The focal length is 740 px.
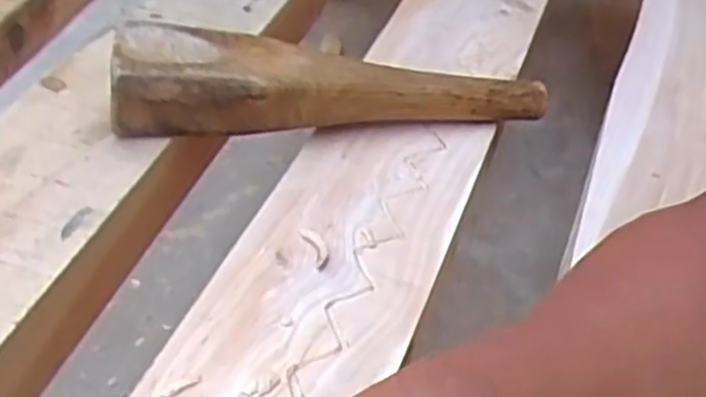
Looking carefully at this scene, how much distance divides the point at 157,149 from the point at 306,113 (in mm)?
91

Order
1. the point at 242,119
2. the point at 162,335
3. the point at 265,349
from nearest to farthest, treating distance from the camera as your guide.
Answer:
the point at 265,349
the point at 242,119
the point at 162,335

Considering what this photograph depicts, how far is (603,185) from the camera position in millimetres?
462

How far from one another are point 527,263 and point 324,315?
1116 mm

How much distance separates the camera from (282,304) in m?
0.365

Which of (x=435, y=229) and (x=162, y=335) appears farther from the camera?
(x=162, y=335)

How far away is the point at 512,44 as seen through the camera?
60.9 centimetres

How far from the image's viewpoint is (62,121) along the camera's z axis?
1.436 feet

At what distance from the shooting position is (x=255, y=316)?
0.360 meters

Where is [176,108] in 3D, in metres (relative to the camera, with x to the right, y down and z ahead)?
(-0.099, -0.051, 0.415)

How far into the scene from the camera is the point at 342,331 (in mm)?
355

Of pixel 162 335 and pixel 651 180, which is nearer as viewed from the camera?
pixel 651 180

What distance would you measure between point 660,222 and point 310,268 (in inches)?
6.71

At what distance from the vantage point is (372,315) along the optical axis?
368 millimetres

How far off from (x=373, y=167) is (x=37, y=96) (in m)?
0.212

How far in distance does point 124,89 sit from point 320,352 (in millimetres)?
180

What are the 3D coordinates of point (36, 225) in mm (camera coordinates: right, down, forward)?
(-160, 14, 374)

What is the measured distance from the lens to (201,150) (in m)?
0.441

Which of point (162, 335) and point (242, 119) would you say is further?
point (162, 335)

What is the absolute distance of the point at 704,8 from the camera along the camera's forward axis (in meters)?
0.697

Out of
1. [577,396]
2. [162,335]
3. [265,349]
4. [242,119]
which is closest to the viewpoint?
[577,396]

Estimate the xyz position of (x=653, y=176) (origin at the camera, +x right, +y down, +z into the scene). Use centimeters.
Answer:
(19.2, -1.4, 47.0)

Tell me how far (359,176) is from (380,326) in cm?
11.4
